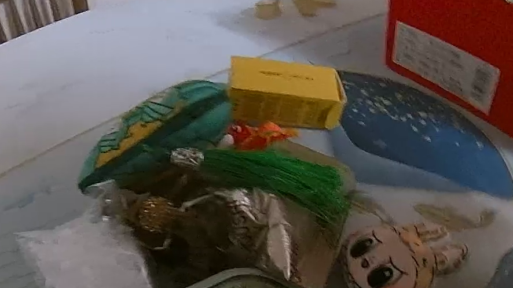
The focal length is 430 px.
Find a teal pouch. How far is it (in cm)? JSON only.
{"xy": [161, 120], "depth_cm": 18.8}
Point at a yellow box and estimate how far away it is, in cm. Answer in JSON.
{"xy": [282, 91], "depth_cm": 26.7}
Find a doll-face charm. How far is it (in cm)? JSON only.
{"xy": [394, 262], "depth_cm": 17.1}
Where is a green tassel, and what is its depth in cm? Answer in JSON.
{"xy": [278, 174], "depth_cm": 19.9}
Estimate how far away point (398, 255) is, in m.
0.172
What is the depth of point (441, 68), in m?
0.303
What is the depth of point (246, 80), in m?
0.268
